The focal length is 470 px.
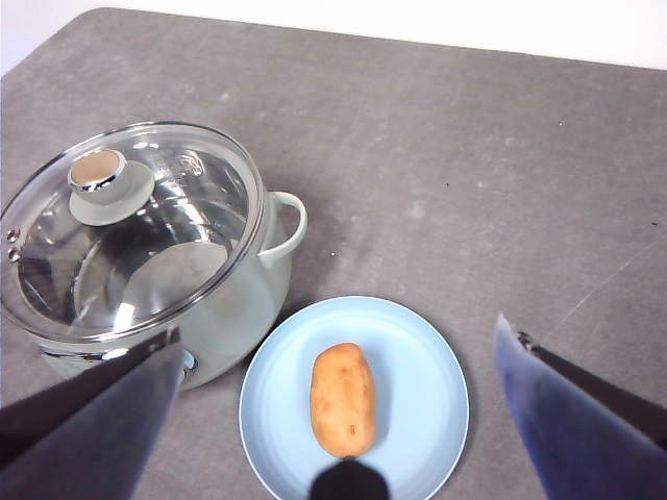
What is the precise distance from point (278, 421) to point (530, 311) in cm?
43.1

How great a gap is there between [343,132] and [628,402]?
1.982ft

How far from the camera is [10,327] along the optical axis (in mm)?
514

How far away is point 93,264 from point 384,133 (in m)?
0.387

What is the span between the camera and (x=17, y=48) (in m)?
1.097

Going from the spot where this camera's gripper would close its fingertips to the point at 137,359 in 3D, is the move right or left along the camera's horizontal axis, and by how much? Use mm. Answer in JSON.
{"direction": "left", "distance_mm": 38}

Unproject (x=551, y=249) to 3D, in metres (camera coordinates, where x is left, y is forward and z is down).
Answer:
(-0.224, 0.503, 0.001)

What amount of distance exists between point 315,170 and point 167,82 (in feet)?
1.085

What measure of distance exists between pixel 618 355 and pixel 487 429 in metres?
0.141

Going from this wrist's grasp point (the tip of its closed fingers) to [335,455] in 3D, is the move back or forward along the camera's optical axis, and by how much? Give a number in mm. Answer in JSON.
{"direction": "forward", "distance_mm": 251}

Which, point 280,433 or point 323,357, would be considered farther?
point 323,357

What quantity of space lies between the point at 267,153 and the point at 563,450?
24.23 inches

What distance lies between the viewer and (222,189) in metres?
0.485

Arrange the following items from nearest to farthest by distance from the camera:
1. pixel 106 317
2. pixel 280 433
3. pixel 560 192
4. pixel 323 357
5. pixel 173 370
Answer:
pixel 280 433 → pixel 173 370 → pixel 323 357 → pixel 106 317 → pixel 560 192

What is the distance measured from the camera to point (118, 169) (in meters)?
0.376

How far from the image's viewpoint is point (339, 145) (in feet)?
2.078

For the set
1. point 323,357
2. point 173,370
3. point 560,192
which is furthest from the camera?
point 560,192

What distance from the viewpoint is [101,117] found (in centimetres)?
72.3

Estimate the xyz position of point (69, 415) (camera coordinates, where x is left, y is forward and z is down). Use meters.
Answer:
(0.039, 0.067, 0.024)

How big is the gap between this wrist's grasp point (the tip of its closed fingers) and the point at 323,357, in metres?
0.282

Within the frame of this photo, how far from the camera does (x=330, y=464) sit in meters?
0.399

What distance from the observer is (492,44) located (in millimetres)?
719

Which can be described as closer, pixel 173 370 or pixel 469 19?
pixel 173 370

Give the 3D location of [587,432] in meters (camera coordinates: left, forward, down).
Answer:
(-0.039, 0.075, 0.029)

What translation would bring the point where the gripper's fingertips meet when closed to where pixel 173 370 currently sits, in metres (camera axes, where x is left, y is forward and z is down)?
(0.036, -0.033, 0.000)

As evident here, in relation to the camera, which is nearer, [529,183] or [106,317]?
[106,317]

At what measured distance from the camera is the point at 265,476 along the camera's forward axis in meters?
0.064
